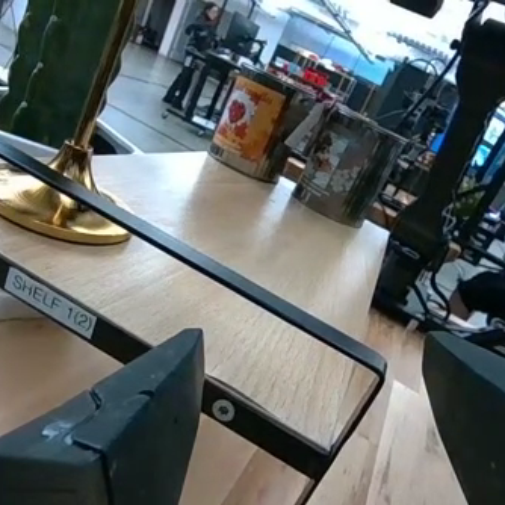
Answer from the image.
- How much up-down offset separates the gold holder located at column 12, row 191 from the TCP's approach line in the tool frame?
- up by 0.018 metres
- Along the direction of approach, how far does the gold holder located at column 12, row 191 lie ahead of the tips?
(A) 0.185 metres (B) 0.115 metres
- B
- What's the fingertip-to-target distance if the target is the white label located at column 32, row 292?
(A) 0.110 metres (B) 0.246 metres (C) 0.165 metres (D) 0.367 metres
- A
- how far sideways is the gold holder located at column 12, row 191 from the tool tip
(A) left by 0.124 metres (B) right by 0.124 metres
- A
